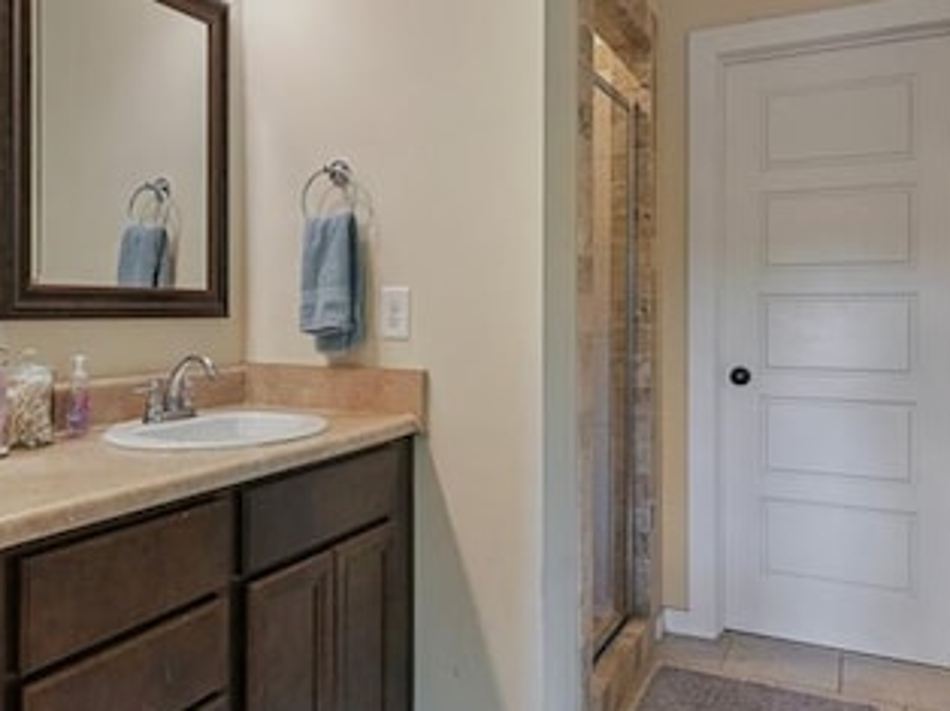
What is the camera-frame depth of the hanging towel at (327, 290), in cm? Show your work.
Edge pixels: (332, 210), (330, 352)
Actual size across the view ≈ 34.7 cm
Size in the image = √((332 - 330)² + (352 - 210)²) = 142 px
Focal length ≈ 840 px
Distance = focal length · actual size / size in the image = 840 · 34.7 / 142 = 205.3 cm
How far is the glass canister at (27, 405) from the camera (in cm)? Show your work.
Edge pixels: (30, 352), (29, 448)
Actual size across the view ≈ 18.3 cm
Size in the image = √((30 - 29)² + (448 - 352)²) = 96 px
Distance = focal length · actual size / size in the image = 840 · 18.3 / 96 = 160.1 cm
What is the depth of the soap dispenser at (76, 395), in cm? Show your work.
Edge pixels: (74, 355), (74, 437)
Actual size across the view ≈ 17.0 cm
Size in the image = 437 - 355 = 82 px
Distance = focal length · actual size / size in the image = 840 · 17.0 / 82 = 174.1 cm
